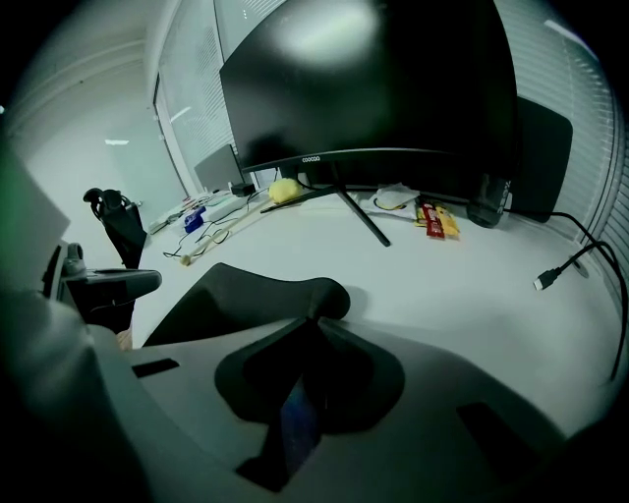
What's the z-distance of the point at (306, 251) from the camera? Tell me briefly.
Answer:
About 8.8 inches.
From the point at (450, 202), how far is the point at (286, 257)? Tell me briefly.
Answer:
Roughly 14.5 inches.
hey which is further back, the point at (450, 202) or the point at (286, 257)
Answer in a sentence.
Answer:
The more distant is the point at (450, 202).
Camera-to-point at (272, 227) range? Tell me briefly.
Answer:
11.9 inches, roughly.
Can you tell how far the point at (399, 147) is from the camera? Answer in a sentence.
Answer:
It's roughly 6.3 inches from the lens.
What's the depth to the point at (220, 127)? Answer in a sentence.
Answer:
The depth is 22.7 inches.
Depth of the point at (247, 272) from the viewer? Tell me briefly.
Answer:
8.0 inches or so.
